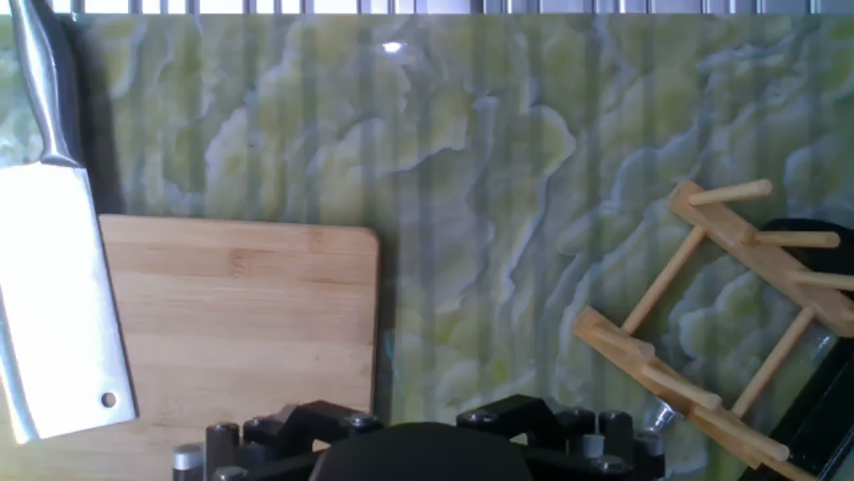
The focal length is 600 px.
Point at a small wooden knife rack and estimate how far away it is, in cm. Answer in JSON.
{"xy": [754, 246], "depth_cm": 40.3}
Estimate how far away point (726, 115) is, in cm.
42.5
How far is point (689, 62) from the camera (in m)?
0.42
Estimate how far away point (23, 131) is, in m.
0.42
